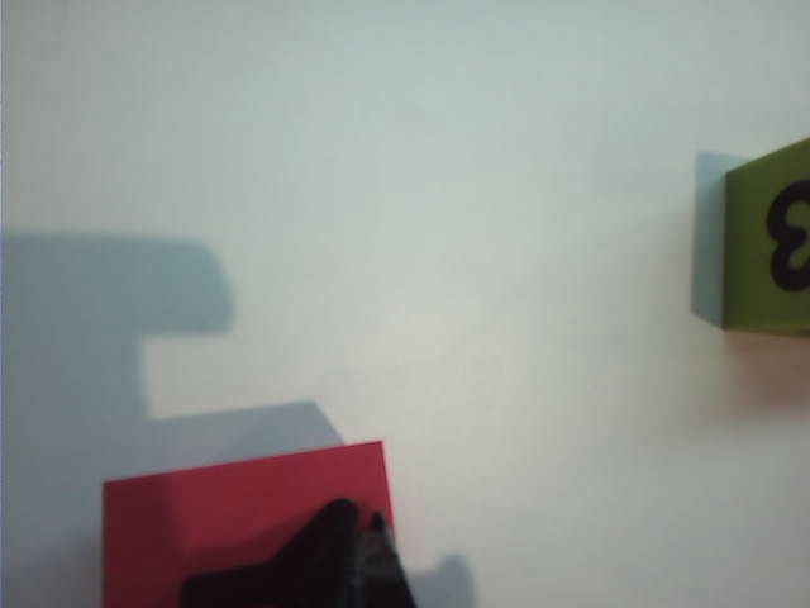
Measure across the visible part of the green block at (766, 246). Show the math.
True size ~ 5.2 cm
Endpoints: (766, 156), (766, 332)
Size in the image = 332 - 156 = 176 px
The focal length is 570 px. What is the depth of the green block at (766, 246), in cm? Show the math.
Distance = focal length * true size / size in the image = 570 * 5.2 / 176 = 16.8 cm
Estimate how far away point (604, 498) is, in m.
0.17
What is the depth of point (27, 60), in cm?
15.3
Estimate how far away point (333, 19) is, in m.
0.17
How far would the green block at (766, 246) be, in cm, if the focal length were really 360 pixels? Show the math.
Distance = focal length * true size / size in the image = 360 * 5.2 / 176 = 10.6 cm
